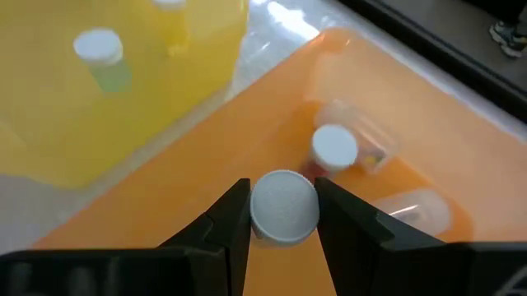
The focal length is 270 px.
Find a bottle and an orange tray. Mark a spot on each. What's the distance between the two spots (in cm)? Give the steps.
Bottle: pixel (97, 45), depth ≈ 17.3 cm
Orange tray: pixel (462, 159), depth ≈ 18.5 cm
Gap in the image plane ≈ 26.0 cm
Depth gap = 18.5 - 17.3 = 1.2 cm
Total distance = √(gap in the image plane² + depth gap²) = √(26.0² + 1.2²) = 26.0 cm
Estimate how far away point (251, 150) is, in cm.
23.1
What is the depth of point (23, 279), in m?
0.036
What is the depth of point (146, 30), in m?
0.290
